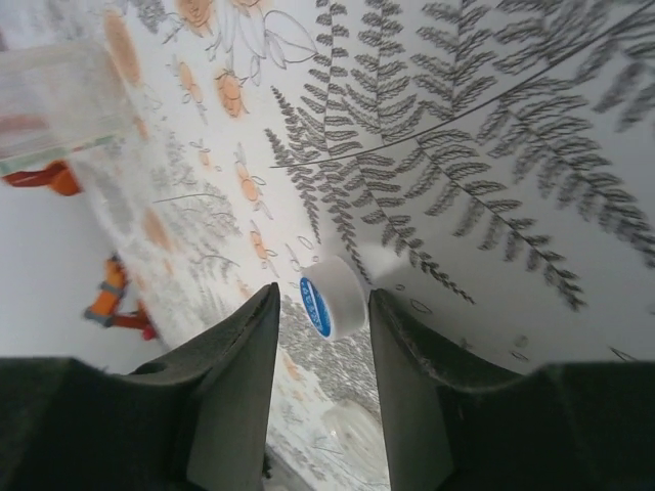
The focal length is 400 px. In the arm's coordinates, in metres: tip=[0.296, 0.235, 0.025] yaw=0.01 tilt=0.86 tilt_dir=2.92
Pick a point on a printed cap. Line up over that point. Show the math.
Printed cap: at (336, 296)
Going straight down, the gripper lands at: (327, 294)
Gap right in the image ≈ 0.002 m
Gap up in the image ≈ 0.000 m
Image right, in the arm's axes = (cos(yaw), sin(yaw)) = (cos(0.01), sin(0.01)) = (1.000, 0.010)
Image up, in the arm's axes = (-sin(yaw), cos(yaw)) = (-0.010, 1.000)
Move = gap right × image right + gap up × image up = 0.002 × (1.000, 0.010) + 0.000 × (-0.010, 1.000) = (0.002, 0.000) m
Target = tip + move = (0.296, 0.235) + (0.002, 0.000) = (0.298, 0.235) m
Distance to move = √(0.002² + 0.000²) = 0.002 m
Already lined up (within 0.02 m)? 0.002 < 0.02, so yes
